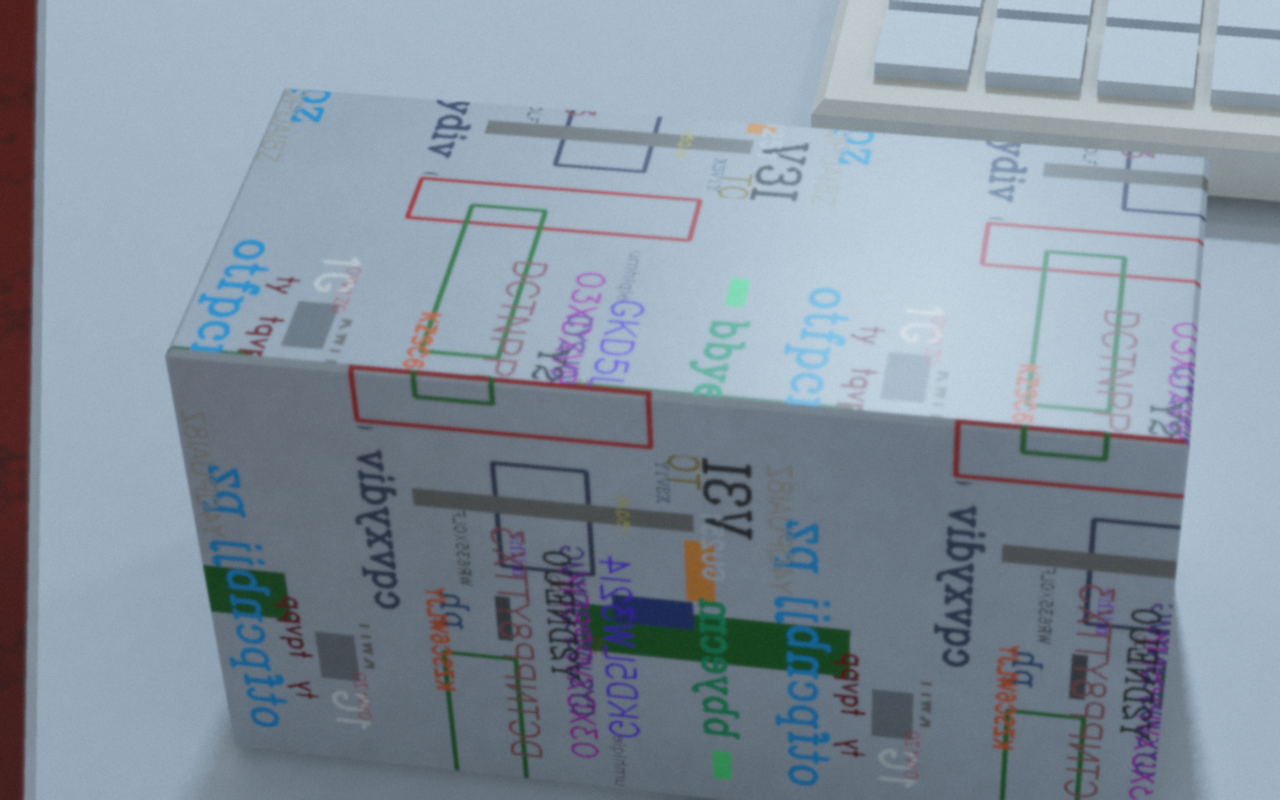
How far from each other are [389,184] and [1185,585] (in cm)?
13.4

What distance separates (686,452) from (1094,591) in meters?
0.054

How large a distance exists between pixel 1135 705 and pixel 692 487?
65 millimetres

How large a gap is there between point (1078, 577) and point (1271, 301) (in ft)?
0.434

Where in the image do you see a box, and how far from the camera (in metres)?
(695, 450), 0.391 metres

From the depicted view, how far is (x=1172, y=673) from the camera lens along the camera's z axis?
0.449 meters

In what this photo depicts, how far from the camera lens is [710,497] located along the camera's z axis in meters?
0.396

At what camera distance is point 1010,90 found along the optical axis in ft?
1.750

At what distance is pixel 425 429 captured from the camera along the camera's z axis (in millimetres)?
397

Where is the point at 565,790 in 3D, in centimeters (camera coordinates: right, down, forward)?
(-1.0, 5.4, 43.7)

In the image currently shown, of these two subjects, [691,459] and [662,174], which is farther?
[662,174]

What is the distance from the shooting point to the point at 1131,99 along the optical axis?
530 mm

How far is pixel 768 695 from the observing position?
418 mm

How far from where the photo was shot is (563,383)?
388mm

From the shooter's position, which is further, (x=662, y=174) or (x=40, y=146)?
(x=40, y=146)

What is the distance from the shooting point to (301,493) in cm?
40.8

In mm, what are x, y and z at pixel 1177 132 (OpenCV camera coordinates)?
(90, -45, 524)

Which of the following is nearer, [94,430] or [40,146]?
[94,430]
